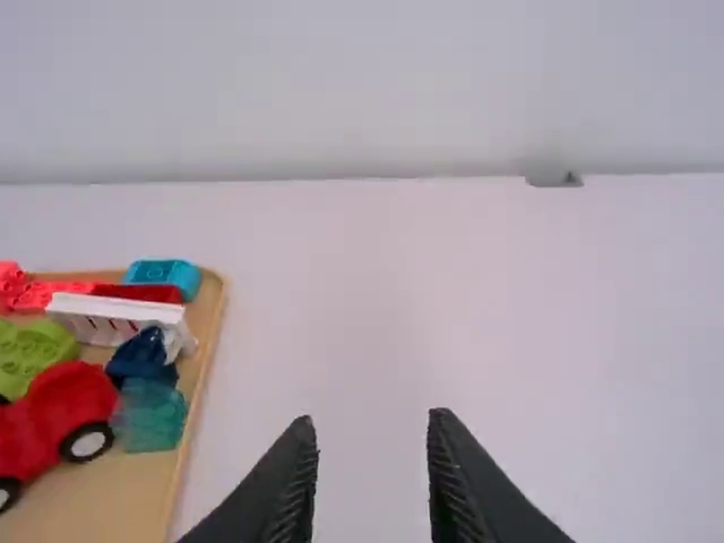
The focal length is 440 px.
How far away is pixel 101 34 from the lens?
1.487 ft

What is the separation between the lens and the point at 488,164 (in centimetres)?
56.3

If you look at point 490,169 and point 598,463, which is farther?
point 490,169

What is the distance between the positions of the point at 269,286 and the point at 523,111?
0.368m

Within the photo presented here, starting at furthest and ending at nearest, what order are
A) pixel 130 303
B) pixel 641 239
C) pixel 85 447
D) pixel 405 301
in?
pixel 641 239
pixel 405 301
pixel 130 303
pixel 85 447

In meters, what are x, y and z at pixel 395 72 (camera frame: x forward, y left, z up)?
(0.492, -0.026, 0.227)

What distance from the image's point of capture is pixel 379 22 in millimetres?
461

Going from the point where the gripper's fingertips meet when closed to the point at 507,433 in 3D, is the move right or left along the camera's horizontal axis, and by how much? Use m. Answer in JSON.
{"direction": "right", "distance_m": 0.085}

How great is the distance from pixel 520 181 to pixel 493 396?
0.327 metres

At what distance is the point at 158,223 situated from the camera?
461 mm

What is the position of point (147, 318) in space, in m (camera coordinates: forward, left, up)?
(0.292, 0.149, -0.028)

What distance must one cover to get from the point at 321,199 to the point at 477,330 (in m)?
0.245

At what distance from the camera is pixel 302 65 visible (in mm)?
482

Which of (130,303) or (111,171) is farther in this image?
(111,171)

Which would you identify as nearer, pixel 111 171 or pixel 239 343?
pixel 239 343

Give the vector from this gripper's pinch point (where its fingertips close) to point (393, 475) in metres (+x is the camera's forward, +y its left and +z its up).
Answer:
(0.160, -0.012, -0.081)

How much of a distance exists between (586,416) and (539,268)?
156 mm

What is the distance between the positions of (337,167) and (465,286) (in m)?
0.257

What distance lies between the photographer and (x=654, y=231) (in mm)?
454

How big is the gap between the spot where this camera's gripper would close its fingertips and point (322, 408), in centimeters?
20.4

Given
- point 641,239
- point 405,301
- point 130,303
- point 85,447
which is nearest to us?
point 85,447

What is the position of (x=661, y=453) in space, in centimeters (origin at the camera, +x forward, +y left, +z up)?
(26.6, -17.6, -10.8)

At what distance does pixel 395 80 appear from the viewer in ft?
1.631

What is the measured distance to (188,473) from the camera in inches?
10.06

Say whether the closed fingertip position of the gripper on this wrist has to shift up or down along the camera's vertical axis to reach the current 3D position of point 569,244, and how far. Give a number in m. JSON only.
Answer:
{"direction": "up", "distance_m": 0.065}

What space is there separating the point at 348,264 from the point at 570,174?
332 mm

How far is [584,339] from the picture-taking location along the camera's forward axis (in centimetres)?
33.7
